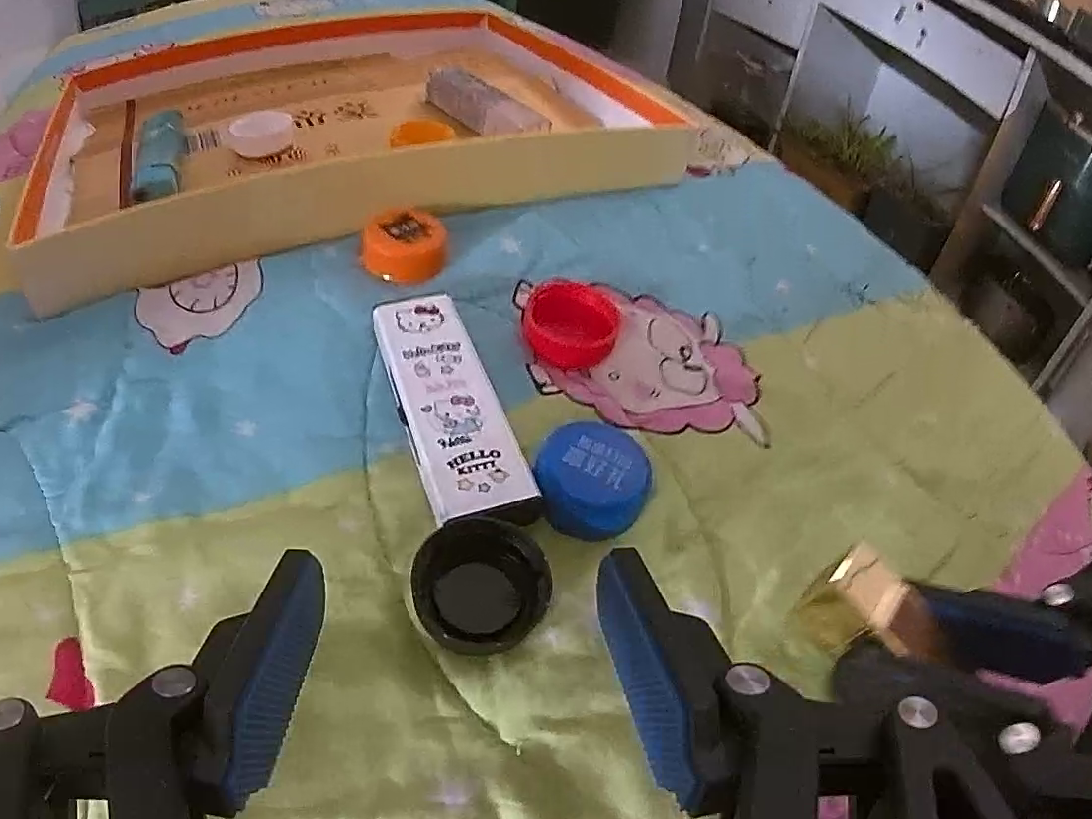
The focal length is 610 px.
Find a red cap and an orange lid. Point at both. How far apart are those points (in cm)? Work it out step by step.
Red cap: at (572, 322), depth ≈ 19.4 cm
Orange lid: at (406, 243), depth ≈ 20.2 cm
Gap in the image plane ≈ 6.2 cm
Depth gap = 20.2 − 19.4 = 0.8 cm
Total distance = √(gap in the image plane² + depth gap²) = √(6.2² + 0.8²) = 6.3 cm
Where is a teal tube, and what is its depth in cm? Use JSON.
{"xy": [156, 154], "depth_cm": 23.8}
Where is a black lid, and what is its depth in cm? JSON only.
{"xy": [483, 585], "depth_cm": 13.1}
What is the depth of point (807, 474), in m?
0.164
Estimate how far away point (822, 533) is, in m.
0.149
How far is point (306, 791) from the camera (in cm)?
10.1
